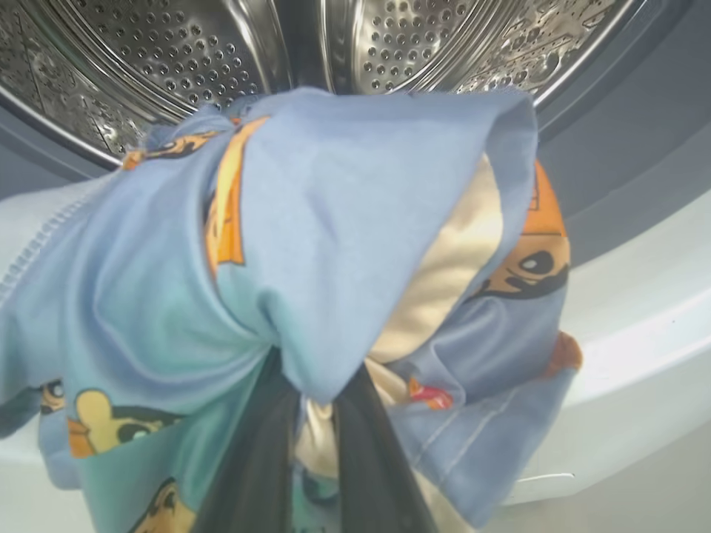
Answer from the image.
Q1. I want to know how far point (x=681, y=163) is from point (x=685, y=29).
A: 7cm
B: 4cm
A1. B

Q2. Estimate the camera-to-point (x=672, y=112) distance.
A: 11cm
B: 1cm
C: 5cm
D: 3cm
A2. A

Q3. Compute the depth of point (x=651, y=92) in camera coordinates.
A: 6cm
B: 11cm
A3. B

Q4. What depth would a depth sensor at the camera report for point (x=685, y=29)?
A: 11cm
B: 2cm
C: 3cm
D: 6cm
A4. A

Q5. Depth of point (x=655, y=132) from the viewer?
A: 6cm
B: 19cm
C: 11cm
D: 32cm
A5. C

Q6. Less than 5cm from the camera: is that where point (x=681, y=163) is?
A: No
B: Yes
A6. A

